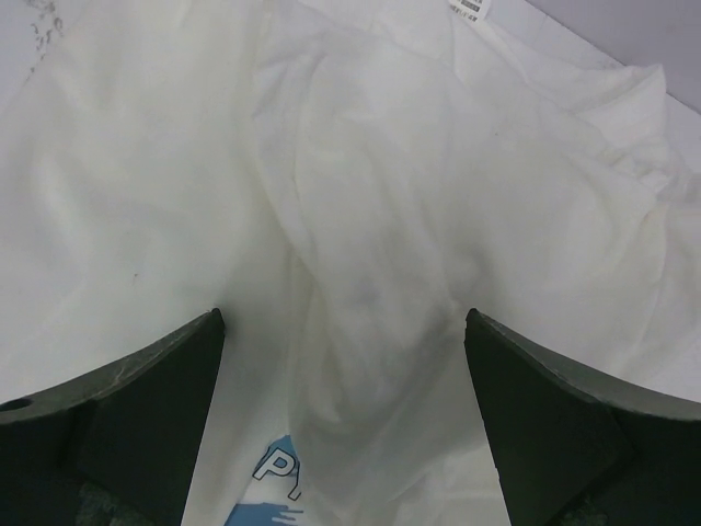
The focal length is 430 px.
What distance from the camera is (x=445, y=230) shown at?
169 millimetres

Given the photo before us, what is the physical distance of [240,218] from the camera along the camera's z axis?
15.4 cm

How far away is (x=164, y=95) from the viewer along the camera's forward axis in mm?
158

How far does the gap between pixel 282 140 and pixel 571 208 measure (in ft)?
0.416

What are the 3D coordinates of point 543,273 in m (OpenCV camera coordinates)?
(0.082, 0.004, 0.180)

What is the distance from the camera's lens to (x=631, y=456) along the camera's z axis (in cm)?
6.3

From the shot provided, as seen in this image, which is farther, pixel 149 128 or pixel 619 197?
pixel 619 197

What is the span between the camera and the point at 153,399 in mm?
97

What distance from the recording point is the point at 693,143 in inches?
7.96

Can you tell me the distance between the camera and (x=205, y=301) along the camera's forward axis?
0.488 feet

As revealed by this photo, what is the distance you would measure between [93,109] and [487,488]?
0.206 metres

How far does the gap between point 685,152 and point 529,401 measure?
178 mm

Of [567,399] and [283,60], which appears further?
[283,60]

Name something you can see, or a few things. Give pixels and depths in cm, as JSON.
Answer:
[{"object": "white cloth", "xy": [362, 219], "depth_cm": 15.7}]

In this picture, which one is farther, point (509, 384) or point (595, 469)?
point (509, 384)

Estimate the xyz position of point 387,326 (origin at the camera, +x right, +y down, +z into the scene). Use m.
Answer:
(0.014, 0.022, 0.153)

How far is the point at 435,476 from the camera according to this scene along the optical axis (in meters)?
0.161

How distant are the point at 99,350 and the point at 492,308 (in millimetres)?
145
